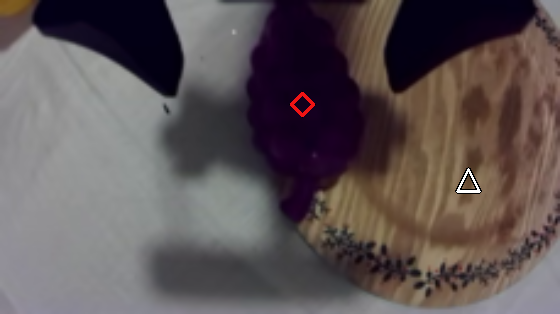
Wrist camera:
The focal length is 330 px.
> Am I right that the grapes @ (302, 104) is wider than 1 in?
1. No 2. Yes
2.
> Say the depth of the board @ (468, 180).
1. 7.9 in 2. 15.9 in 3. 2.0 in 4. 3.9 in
1.
